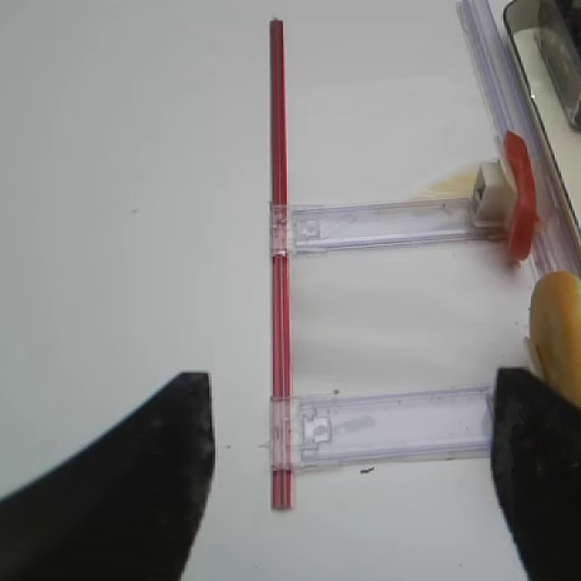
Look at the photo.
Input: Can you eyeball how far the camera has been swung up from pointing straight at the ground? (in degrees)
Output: 32 degrees
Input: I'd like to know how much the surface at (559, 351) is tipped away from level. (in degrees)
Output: 89 degrees
